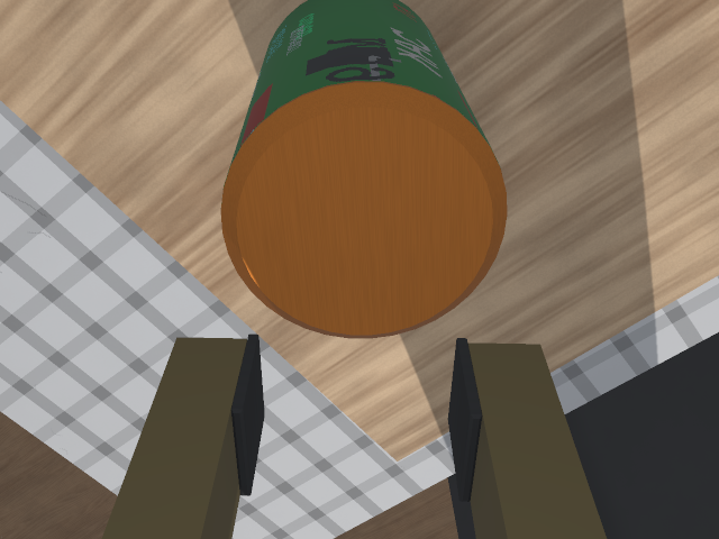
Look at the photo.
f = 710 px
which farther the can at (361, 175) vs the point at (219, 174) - the point at (219, 174)
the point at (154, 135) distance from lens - 27 cm
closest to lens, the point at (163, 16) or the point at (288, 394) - the point at (163, 16)
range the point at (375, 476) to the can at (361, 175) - 26 cm
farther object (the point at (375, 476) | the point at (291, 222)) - the point at (375, 476)
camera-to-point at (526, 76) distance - 27 cm
